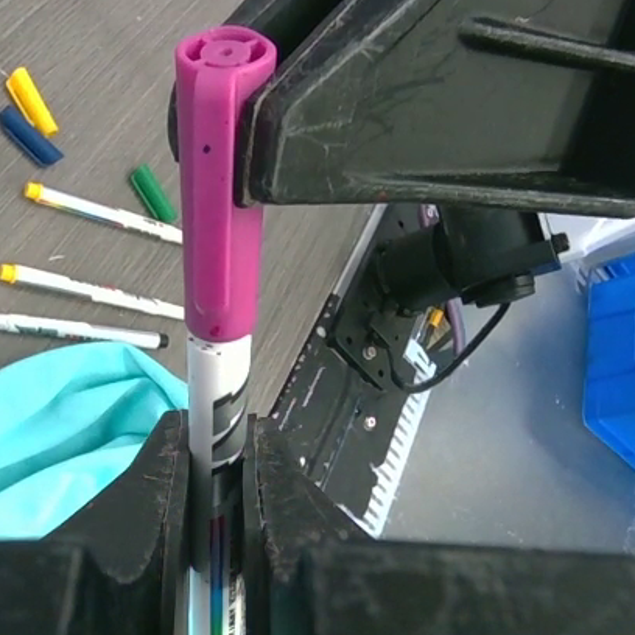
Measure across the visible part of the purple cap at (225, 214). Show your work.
Real size: about 4.1 cm
Edges: (225, 27), (225, 341)
Size in the image = 341 - 27 = 314 px
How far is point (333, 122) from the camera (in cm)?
8.3
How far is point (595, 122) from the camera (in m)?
0.115
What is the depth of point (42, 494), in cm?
32.4
